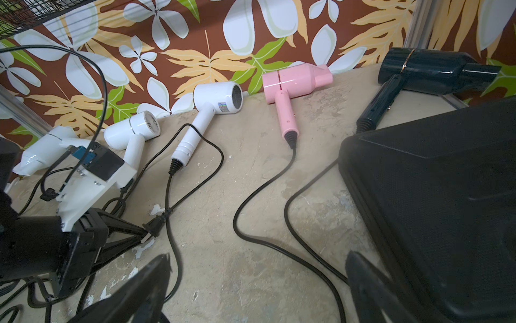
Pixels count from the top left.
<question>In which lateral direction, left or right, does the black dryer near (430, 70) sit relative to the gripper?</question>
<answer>right</answer>
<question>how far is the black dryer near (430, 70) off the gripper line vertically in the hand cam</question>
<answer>up: 0.079m</answer>
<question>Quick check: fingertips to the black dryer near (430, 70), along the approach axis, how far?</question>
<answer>0.287m</answer>
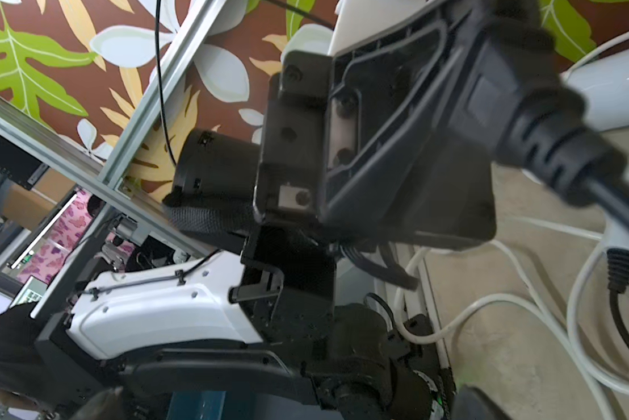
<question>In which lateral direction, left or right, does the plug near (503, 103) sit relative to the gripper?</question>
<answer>right</answer>
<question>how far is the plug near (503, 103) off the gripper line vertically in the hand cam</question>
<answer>up: 0.069m</answer>
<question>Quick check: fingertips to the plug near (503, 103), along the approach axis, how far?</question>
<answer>0.015m</answer>
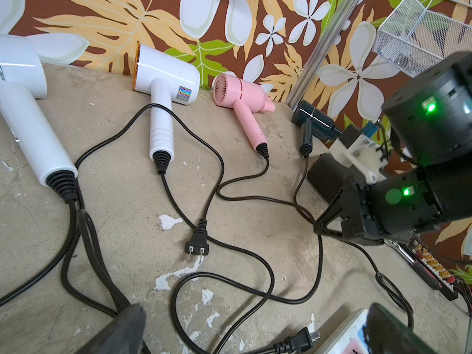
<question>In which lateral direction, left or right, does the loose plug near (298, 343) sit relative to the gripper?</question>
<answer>right</answer>
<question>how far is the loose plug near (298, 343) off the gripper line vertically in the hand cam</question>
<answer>down: 0.165m</answer>
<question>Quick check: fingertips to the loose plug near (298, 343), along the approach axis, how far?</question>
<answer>0.088m</answer>
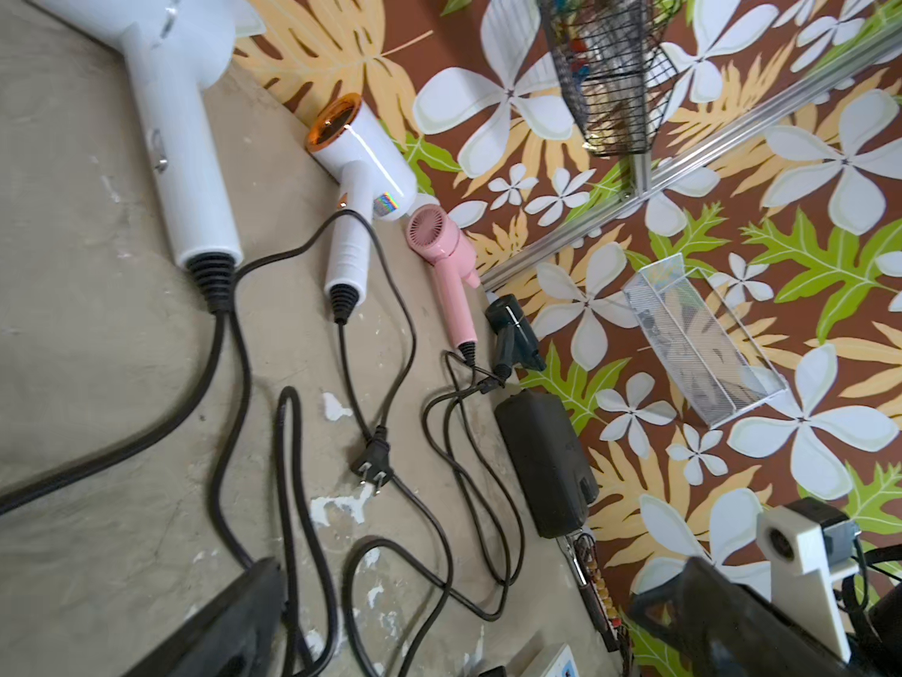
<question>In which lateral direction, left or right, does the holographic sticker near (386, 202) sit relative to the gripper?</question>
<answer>left</answer>
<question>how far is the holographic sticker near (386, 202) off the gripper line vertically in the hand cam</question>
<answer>up: 0.024m</answer>
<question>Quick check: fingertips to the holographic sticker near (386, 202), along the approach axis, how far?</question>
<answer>0.426m</answer>
